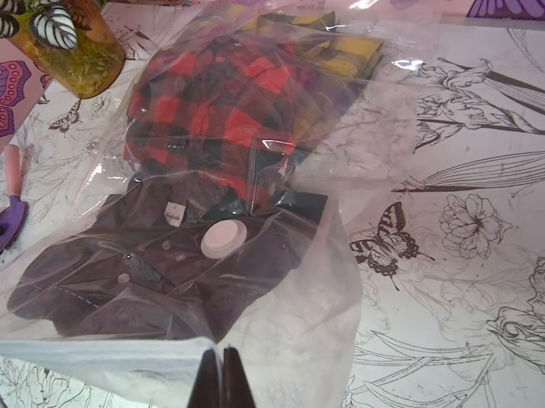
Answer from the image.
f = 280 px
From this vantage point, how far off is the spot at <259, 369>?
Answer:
30.6 cm
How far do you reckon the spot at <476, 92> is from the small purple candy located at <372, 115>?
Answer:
No small purple candy in view
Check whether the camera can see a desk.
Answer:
Yes
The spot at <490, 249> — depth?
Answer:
31.6 cm
